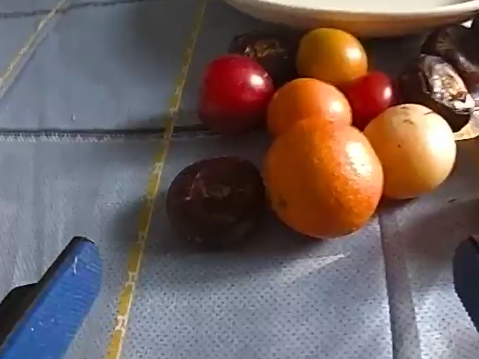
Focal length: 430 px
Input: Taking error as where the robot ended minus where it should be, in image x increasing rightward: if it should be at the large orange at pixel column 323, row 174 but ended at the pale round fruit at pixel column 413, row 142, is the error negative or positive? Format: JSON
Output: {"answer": "positive"}
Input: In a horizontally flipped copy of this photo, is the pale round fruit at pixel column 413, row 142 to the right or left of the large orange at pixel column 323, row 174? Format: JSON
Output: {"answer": "left"}
